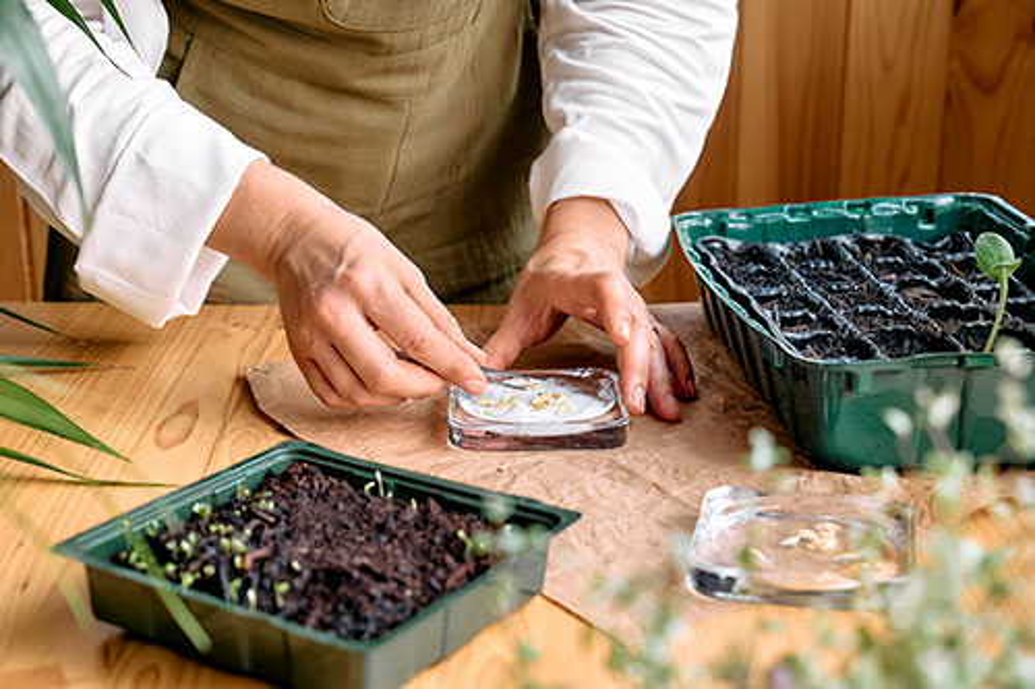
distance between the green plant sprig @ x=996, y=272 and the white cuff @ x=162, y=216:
0.436 metres
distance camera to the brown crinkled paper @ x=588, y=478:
0.941 metres
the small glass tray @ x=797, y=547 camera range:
0.849 metres
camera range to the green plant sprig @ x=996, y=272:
0.974 metres
